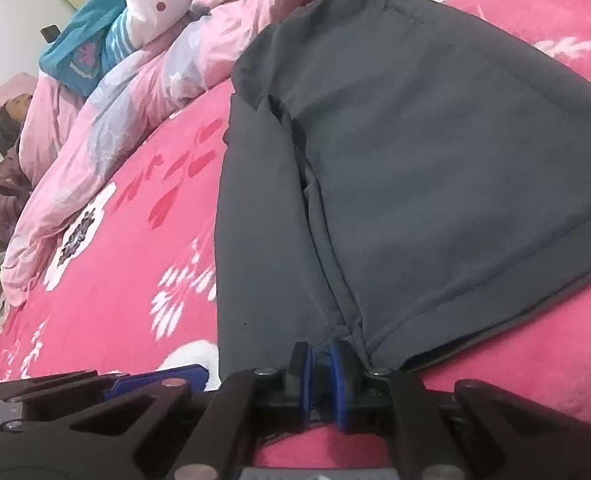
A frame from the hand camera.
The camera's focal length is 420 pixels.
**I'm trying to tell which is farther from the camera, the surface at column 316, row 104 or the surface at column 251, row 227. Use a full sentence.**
Measured from the camera, the farther of the surface at column 316, row 104 and the surface at column 251, row 227 is the surface at column 316, row 104.

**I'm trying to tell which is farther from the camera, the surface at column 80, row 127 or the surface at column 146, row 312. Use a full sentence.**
Measured from the camera, the farther of the surface at column 80, row 127 and the surface at column 146, row 312 is the surface at column 80, row 127.

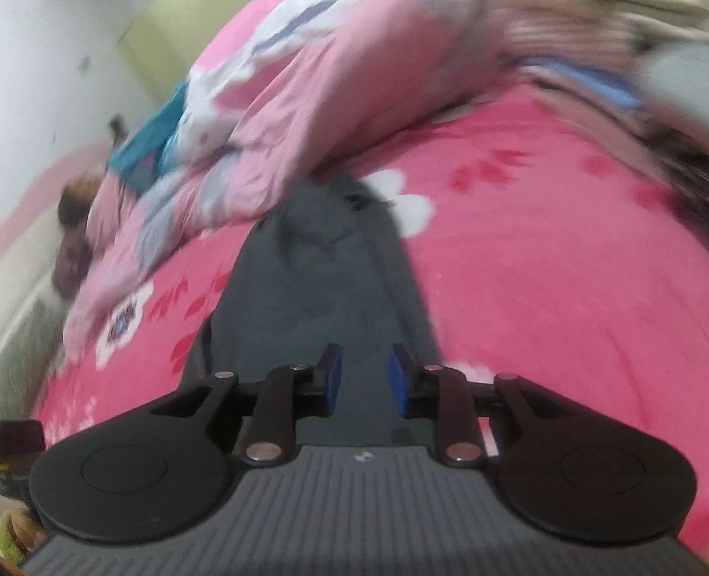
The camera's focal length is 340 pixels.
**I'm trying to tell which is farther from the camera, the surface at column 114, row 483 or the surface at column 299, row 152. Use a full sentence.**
Measured from the camera, the farther of the surface at column 114, row 483 and the surface at column 299, row 152 is the surface at column 299, row 152.

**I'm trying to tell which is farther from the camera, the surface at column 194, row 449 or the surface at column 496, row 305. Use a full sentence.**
Measured from the camera, the farther of the surface at column 194, row 449 and the surface at column 496, row 305 is the surface at column 496, row 305.

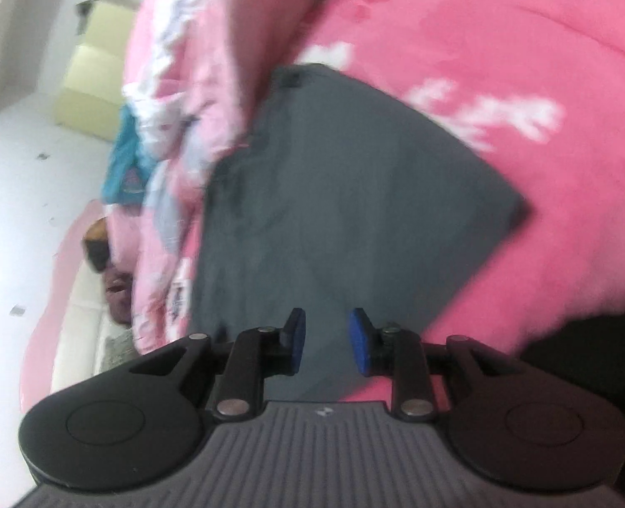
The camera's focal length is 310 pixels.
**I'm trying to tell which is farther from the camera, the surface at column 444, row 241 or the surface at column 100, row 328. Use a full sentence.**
Measured from the camera, the farther of the surface at column 444, row 241 and the surface at column 100, row 328 is the surface at column 100, row 328.

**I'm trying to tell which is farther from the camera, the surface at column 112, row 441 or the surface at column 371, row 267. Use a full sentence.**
Measured from the camera, the farther of the surface at column 112, row 441 and the surface at column 371, row 267 is the surface at column 371, row 267.

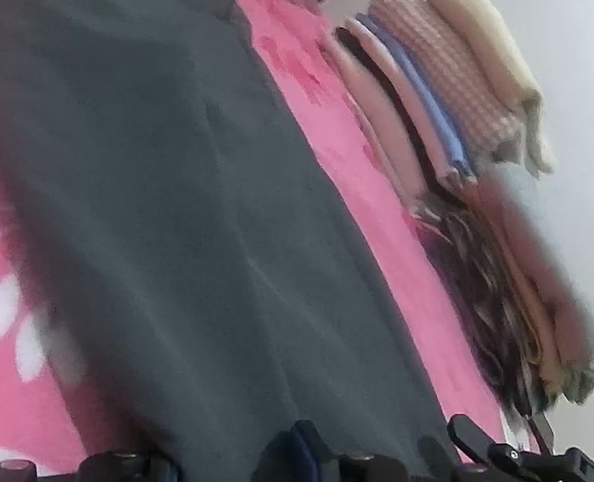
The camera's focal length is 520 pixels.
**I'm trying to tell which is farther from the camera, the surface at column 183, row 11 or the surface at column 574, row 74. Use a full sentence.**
Measured from the camera, the farther of the surface at column 183, row 11 and the surface at column 574, row 74 is the surface at column 574, row 74.

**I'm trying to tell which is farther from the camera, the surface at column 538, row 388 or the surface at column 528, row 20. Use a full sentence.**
Measured from the camera, the farther of the surface at column 538, row 388 and the surface at column 528, row 20 is the surface at column 528, row 20.

